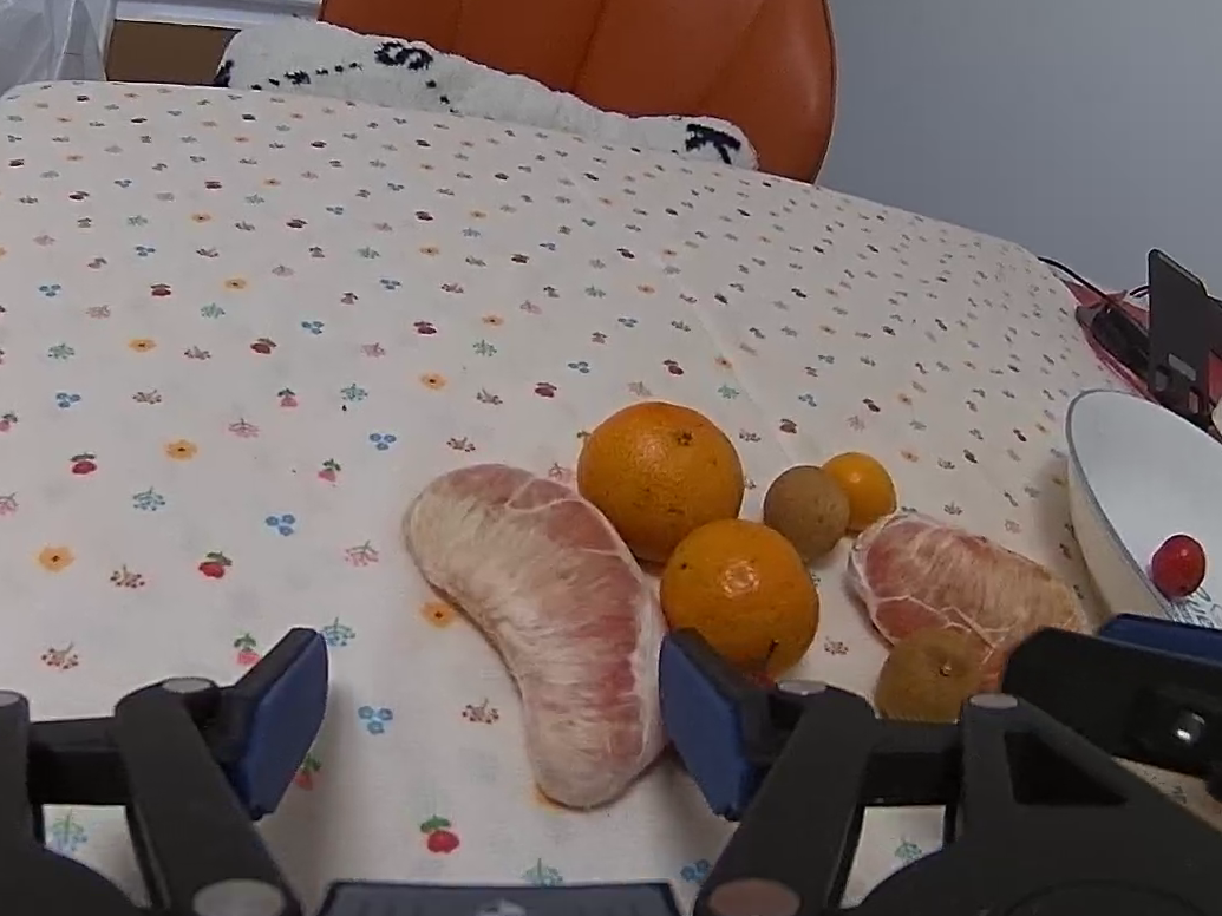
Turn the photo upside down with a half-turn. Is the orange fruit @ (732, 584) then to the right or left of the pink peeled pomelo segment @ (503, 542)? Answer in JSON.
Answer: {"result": "left"}
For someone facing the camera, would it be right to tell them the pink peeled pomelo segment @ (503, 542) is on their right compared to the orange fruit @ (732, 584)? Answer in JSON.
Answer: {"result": "yes"}
